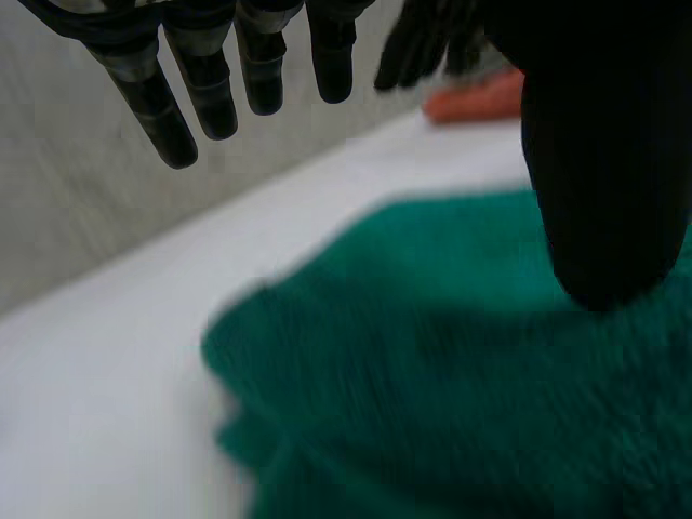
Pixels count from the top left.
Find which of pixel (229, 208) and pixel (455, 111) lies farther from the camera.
pixel (229, 208)
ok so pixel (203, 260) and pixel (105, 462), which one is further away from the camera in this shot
pixel (203, 260)
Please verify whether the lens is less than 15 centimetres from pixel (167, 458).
no
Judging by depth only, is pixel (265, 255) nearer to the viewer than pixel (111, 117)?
yes
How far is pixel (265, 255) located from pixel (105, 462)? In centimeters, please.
21.0 centimetres
